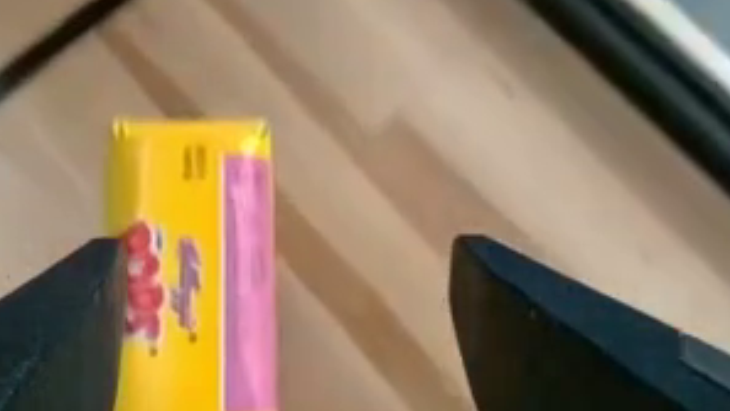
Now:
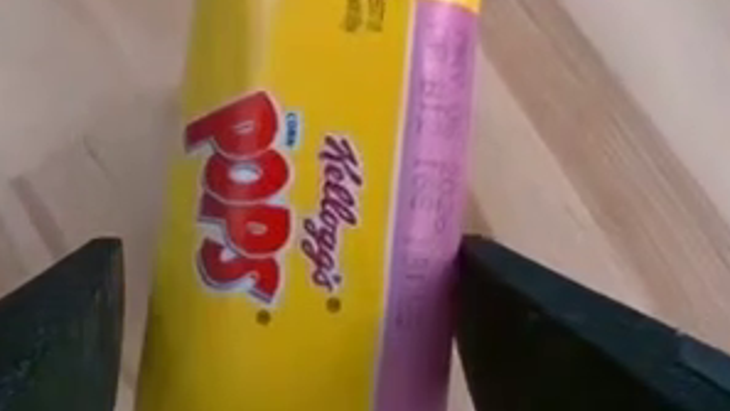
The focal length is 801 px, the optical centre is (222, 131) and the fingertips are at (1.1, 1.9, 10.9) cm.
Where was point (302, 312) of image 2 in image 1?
[175, 345]
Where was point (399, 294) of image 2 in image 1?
[233, 326]
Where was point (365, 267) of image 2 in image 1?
[209, 312]
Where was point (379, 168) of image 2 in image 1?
[212, 254]
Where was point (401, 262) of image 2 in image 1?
[232, 307]
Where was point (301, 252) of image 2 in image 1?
[171, 309]
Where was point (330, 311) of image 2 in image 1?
[191, 342]
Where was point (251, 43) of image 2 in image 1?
[135, 193]
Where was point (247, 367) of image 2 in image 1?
[146, 382]
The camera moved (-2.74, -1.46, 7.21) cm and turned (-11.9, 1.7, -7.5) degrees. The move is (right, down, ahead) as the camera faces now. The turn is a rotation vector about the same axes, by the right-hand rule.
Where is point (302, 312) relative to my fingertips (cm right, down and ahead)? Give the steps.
Same point in image 1: (175, 345)
Lens distortion: small
Without the rotation = (175, 345) rotated by (11.9, -1.7, 7.5) degrees = (137, 165)
Parallax in x = 137 - 302 = -165 px
Pixels from centre = 137 - 222 = -85 px
Depth = (focal length × move right - pixels from centre × move ahead) / parallax = (801 × (-2.74) - (-85) × 7.21) / (-165) = (-2194.74 - (-612.85)) / (-165) = -1581.89 / (-165) = 9.6 cm
Right of the camera = (x - centre x) × depth / focal length = (302 - 222) × 9.6 / 801 = 1.0 cm
Down from the camera = (y - centre y) × depth / focal length = (312 - 131) × 9.6 / 801 = 2.2 cm
Offset = (right, down, depth) - fingertips = (1.0, 2.2, 9.6) - (1.1, 1.9, 10.9) = (-0.1, 0.3, -1.3) cm
Would closing now pinch that exact spot? yes
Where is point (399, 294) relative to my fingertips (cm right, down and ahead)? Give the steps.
Same point in image 1: (233, 326)
Lens distortion: small
Without the rotation = (233, 326) rotated by (11.9, -1.7, 7.5) degrees = (195, 155)
Parallax in x = 195 - 399 = -204 px
Pixels from centre = 195 - 222 = -27 px
Depth = (focal length × move right - pixels from centre × move ahead) / parallax = (801 × (-2.74) - (-27) × 7.21) / (-204) = (-2194.74 - (-194.67)) / (-204) = -2000.07 / (-204) = 9.8 cm
Right of the camera = (x - centre x) × depth / focal length = (399 - 222) × 9.8 / 801 = 2.2 cm
Down from the camera = (y - centre y) × depth / focal length = (294 - 131) × 9.8 / 801 = 2.0 cm
Offset = (right, down, depth) - fingertips = (2.2, 2.0, 9.8) - (1.1, 1.9, 10.9) = (1.1, 0.1, -1.1) cm
Would closing now pinch that exact spot? yes
